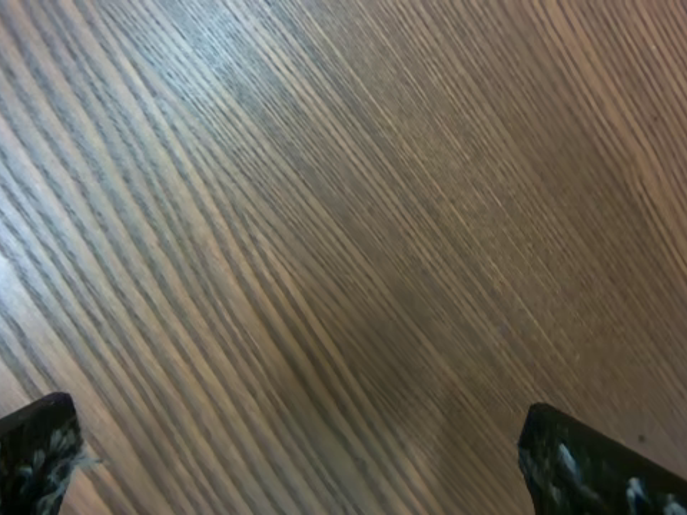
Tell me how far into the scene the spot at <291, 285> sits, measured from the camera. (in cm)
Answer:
about 16.1 cm
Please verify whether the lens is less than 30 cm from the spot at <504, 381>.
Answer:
yep
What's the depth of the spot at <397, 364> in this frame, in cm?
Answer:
about 17.0 cm
